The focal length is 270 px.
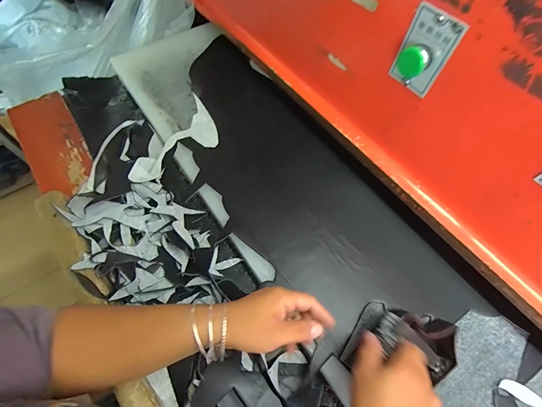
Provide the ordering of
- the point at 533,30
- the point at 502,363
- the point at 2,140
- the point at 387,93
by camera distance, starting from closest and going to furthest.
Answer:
the point at 533,30
the point at 502,363
the point at 387,93
the point at 2,140

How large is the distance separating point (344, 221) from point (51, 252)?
1530 millimetres

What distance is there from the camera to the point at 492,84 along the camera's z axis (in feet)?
0.954

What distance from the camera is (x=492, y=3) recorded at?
256 mm

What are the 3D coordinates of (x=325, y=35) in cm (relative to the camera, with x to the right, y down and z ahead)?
(10.1, -31.0, 50.4)

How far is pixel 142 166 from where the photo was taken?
499 mm

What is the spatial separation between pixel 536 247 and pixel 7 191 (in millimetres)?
1877

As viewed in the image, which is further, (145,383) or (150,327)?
(145,383)

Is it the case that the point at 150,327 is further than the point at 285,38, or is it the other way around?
the point at 285,38

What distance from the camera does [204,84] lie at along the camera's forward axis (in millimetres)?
633

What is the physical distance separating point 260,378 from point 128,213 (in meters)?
0.336

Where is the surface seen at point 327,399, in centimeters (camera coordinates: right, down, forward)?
(8.1, 28.1, 39.0)

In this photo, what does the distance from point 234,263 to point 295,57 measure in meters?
0.419

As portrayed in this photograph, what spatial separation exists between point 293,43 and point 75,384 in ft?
2.023

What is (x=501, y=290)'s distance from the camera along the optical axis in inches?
15.20

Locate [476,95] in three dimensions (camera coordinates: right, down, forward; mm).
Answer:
(233, -123, 310)

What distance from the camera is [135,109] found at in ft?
2.064

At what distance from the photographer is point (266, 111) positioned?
693 mm

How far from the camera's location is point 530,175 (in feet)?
1.005

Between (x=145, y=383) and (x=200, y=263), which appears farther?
(x=200, y=263)

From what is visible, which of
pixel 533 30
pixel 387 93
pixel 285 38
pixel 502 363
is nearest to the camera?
pixel 533 30

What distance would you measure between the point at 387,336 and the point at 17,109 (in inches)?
31.60

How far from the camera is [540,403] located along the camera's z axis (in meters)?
0.366
